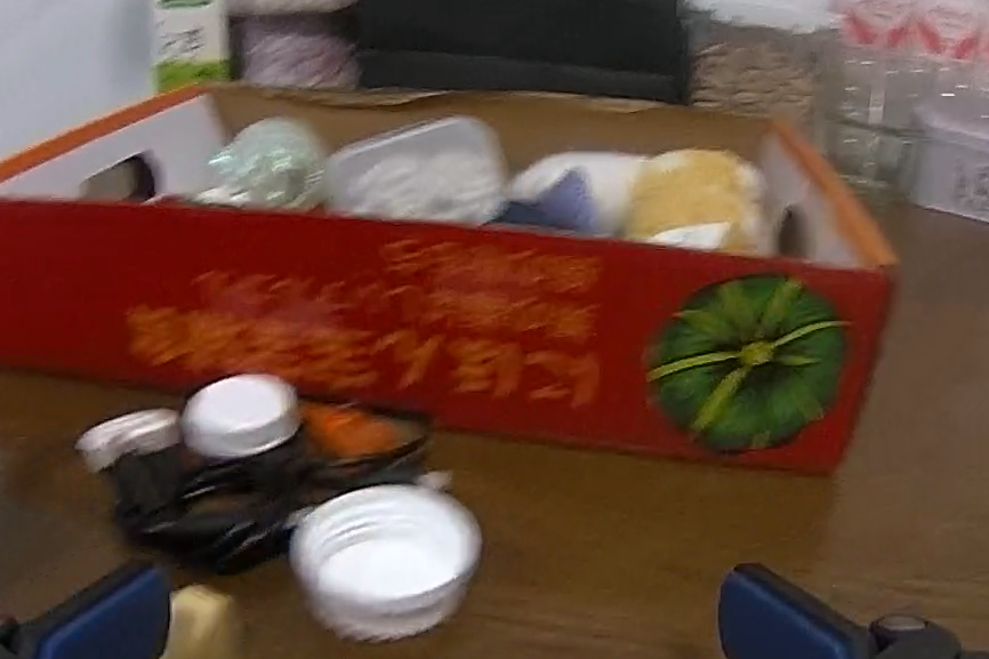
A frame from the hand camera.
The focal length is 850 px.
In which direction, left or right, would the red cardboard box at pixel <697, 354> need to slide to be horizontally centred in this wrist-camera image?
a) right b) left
b)
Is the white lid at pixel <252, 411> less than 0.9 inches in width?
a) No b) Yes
a)
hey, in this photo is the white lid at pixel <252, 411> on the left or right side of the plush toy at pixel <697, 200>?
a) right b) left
b)
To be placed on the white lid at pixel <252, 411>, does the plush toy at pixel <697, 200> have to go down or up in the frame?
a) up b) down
b)
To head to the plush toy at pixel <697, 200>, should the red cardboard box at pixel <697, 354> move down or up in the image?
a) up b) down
a)
